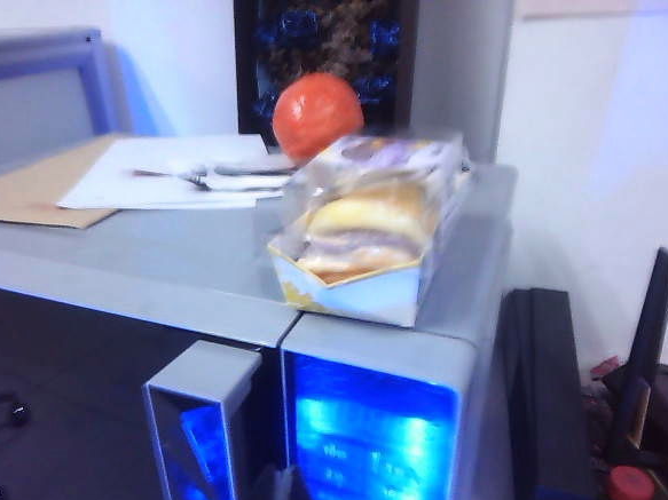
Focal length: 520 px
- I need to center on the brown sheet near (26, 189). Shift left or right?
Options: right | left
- left
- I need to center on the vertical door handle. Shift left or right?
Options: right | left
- left
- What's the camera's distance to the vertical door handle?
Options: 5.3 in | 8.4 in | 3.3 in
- 8.4 in
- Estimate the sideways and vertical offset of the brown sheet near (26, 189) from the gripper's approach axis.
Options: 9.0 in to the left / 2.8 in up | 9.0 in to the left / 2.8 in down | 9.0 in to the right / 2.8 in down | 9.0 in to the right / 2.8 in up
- 9.0 in to the left / 2.8 in down
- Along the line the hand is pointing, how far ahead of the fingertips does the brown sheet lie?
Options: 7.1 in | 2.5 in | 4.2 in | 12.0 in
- 12.0 in
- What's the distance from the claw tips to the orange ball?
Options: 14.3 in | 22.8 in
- 14.3 in
